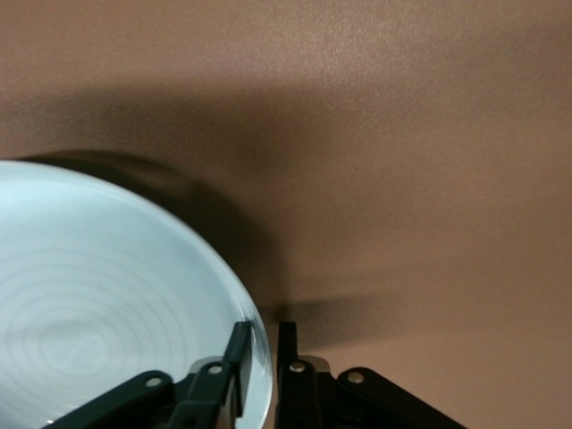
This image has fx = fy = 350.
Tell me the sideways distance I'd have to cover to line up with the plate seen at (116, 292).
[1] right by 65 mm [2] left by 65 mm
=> 2
